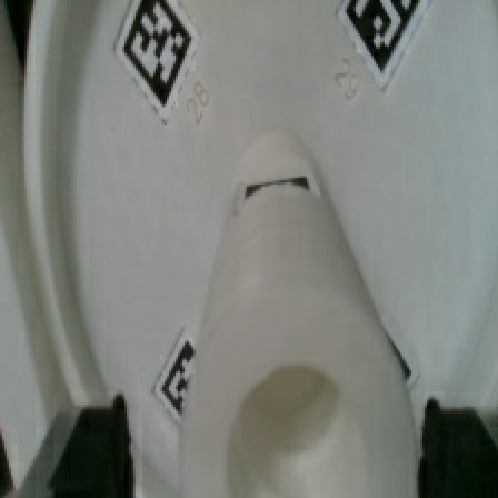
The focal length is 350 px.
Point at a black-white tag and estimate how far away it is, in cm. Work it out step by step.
Pixel: (158, 43)
Opposite edges: (118, 41), (190, 68)
Size in pixels = √((190 - 118)² + (68 - 41)²) = 77 px
Physical size ≈ 3.0 cm
Distance = focal length · physical size / size in pixels = 350 · 3.0 / 77 = 13.6 cm
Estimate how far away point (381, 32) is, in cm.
13.8
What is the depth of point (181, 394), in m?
0.171
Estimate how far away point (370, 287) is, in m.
0.157
